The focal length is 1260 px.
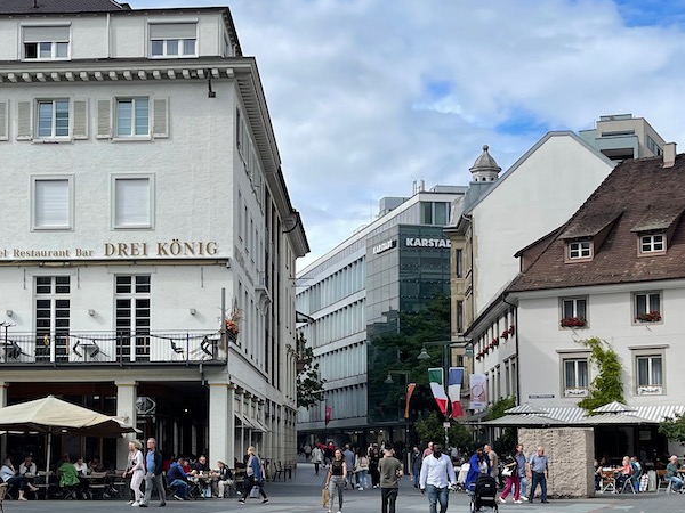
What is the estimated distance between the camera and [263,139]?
56.8 m

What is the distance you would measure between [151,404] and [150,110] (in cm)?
1144

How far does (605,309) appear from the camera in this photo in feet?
189

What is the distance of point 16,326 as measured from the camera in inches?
1760

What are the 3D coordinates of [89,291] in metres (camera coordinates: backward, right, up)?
(-45.00, -9.12, -1.26)

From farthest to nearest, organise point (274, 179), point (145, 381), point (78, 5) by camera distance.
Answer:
point (274, 179) → point (78, 5) → point (145, 381)

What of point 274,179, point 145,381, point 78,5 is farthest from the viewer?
point 274,179

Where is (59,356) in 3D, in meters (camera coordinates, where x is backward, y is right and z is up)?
(-44.30, -10.09, -3.56)

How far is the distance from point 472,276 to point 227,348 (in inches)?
1417

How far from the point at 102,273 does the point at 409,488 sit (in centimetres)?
1565

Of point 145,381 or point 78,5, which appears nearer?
point 145,381

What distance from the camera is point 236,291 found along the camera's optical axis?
46574mm

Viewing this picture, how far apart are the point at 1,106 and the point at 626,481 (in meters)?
26.1

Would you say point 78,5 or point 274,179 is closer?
point 78,5

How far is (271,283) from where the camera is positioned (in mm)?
66709

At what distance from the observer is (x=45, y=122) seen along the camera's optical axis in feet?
152

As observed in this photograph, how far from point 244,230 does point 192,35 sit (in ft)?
26.8

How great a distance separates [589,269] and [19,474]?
102ft

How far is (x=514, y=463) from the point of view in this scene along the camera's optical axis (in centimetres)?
3648

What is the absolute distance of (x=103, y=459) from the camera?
4455 cm

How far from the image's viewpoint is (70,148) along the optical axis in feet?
151

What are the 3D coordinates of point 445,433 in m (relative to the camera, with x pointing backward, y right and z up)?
(-64.85, 5.32, -9.19)
